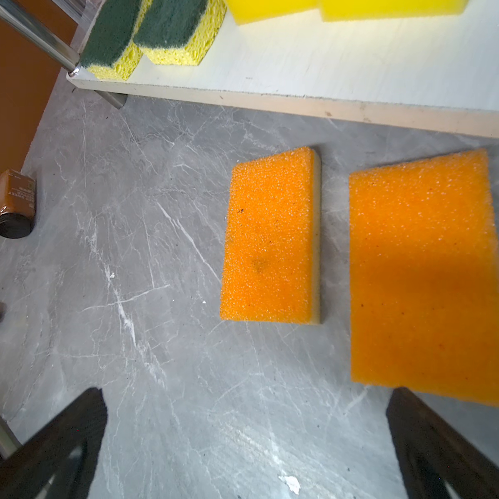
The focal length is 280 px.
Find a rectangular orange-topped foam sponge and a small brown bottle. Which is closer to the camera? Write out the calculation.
Rectangular orange-topped foam sponge: pixel (430, 323), depth ≈ 13.7 cm
Small brown bottle: pixel (13, 198), depth ≈ 44.0 cm
Comparison: 13.7 < 44.0
Closer to the camera: rectangular orange-topped foam sponge
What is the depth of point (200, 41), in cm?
20.7
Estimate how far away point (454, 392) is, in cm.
12.7
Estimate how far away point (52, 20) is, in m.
0.62
